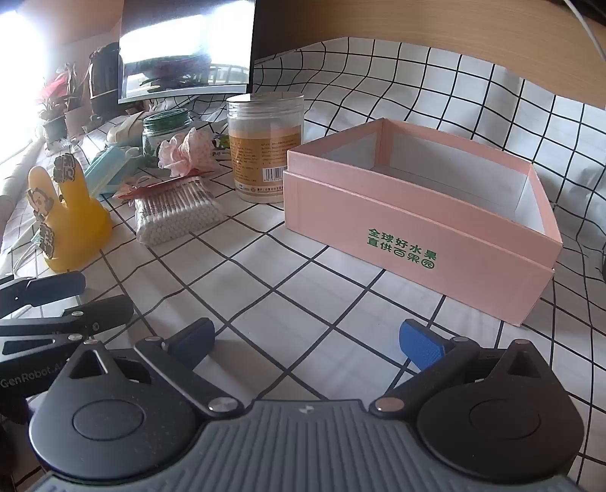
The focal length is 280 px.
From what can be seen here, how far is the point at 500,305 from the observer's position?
0.488 feet

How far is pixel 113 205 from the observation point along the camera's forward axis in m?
0.277

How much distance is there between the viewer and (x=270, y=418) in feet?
0.166

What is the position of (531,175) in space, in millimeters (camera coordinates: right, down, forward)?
(240, -81, 221)

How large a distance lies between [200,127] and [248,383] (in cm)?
46.1

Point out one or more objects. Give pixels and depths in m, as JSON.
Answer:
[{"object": "open pink box", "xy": [420, 231], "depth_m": 0.162}, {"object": "green-lidded jar", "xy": [165, 131], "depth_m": 0.303}, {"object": "yellow rabbit-shaped stand", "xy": [68, 223], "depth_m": 0.180}, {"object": "pink frilly scrunchie", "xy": [188, 151], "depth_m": 0.272}, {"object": "monitor", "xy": [186, 49], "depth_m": 0.417}]

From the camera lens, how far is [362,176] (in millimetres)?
169

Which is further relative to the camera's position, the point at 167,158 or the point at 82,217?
the point at 167,158

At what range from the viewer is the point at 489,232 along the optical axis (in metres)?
0.135

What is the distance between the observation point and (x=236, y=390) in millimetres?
125

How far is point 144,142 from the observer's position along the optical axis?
311 mm

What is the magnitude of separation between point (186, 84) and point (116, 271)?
453 mm

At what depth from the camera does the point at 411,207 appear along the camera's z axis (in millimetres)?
160

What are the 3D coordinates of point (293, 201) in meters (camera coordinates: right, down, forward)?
(-0.009, -0.038, 0.213)

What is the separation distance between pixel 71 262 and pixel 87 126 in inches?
42.26

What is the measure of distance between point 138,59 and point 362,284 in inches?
33.40

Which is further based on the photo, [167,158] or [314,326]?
[167,158]

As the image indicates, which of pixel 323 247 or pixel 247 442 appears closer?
pixel 247 442
